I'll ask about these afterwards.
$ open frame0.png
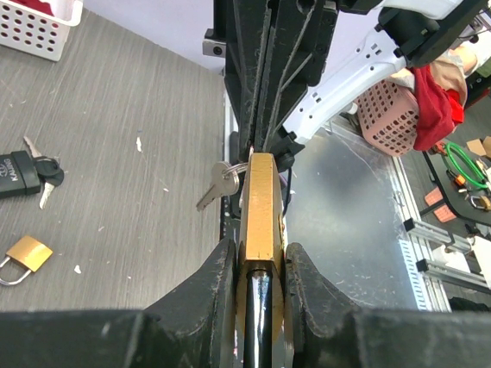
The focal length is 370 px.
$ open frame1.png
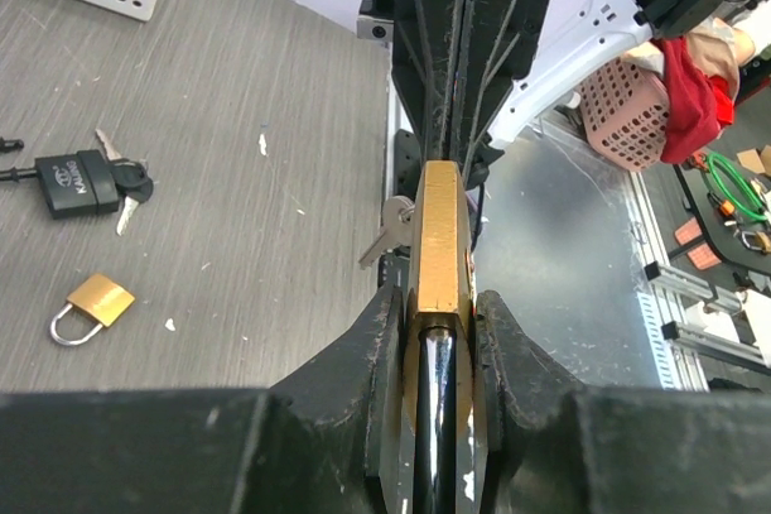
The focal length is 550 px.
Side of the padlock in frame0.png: left.
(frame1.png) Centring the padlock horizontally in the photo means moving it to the right.
